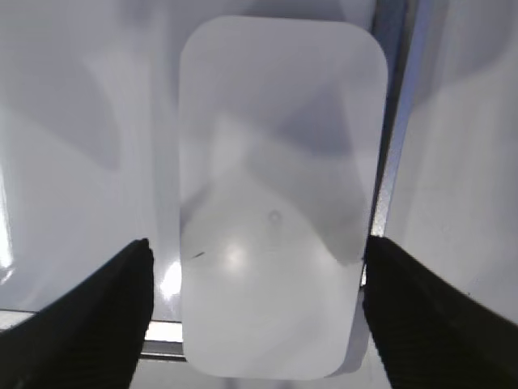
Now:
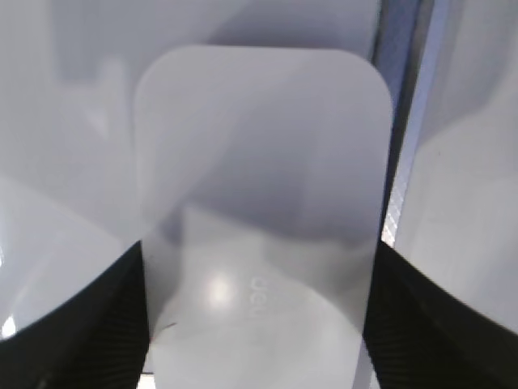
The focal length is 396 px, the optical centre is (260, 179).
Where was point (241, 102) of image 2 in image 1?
[261, 60]
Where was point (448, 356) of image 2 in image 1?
on the gripper
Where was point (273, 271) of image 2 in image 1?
[283, 207]
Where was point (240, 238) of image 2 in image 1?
[257, 176]
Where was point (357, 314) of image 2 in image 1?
[353, 248]
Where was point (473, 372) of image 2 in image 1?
on the gripper
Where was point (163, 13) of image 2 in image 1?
out of view
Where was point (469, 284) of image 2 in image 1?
[457, 249]
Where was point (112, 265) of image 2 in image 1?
on the gripper
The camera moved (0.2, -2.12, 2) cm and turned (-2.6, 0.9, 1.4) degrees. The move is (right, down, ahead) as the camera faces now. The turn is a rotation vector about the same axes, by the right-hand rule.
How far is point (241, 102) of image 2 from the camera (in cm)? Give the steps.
In image 1: (261, 60)
Lens distortion: small
With the camera's turn undone = (261, 60) rotated by (2.6, -0.9, -1.4) degrees = (252, 40)
Parallax in y = 40 − 102 = -62 px
Pixels from centre = 40 − 179 = -139 px
Depth = (focal length × move down − pixels from centre × move ahead) ÷ parallax = (396 × (-2.12) − (-139) × 2) ÷ (-62) = (-839.52 − (-278)) ÷ (-62) = -561.52 ÷ (-62) = 9.1 cm
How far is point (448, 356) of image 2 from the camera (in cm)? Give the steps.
In image 1: it moves with the camera, so can't triangulate
Depth ≈ 6.8 cm
